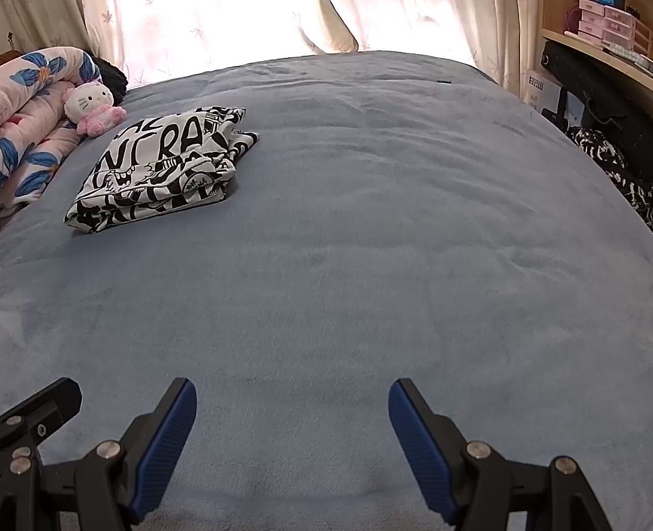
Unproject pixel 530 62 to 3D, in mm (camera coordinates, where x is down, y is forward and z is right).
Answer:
(-871, 1009, 881)

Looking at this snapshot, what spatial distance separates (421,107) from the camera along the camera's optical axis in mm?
670

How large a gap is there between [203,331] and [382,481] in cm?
20.1

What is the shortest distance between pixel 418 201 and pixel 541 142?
0.420 m

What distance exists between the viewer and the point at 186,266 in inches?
13.69

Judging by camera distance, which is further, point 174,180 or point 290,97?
point 290,97

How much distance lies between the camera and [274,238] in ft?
1.229

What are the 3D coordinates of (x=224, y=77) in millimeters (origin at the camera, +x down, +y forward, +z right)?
(-663, 978, -332)

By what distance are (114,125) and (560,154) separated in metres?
1.156

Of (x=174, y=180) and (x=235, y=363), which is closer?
(x=235, y=363)

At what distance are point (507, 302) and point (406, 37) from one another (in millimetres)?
1247

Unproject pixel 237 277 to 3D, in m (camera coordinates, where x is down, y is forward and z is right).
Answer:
(0.012, 0.334, -0.092)

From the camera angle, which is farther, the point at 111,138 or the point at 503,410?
the point at 111,138

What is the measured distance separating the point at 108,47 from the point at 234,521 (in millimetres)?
1608

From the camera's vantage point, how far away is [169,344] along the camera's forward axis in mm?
274

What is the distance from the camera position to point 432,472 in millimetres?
71

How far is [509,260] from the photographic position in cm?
33.2

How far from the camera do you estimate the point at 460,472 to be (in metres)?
0.064

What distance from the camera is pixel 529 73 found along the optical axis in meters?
1.029

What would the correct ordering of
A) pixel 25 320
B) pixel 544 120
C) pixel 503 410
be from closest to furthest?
pixel 503 410, pixel 25 320, pixel 544 120

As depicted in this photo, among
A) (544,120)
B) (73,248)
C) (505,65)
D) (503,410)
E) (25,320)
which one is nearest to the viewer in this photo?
(503,410)

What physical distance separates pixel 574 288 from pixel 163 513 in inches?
17.90

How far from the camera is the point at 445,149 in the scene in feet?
1.751
